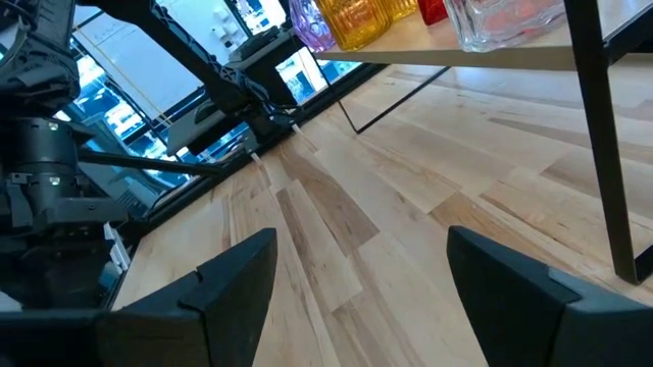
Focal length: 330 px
From where the camera sits, does point (544, 165) lie nearer than point (428, 121)?
[A] Yes
[B] No
A
So how far away from us is point (216, 111) in this picture?
[A] 232.5 cm
[B] 51.9 cm
[C] 109.9 cm
[D] 492.0 cm
C
How far off is point (407, 325) from whoever took this picture?
[A] 24.0 cm
[B] 13.6 cm
[C] 73.9 cm
[D] 42.1 cm
A
Which is the closer of the two, point (632, 167) or point (544, 121)?
[A] point (544, 121)
[B] point (632, 167)
B
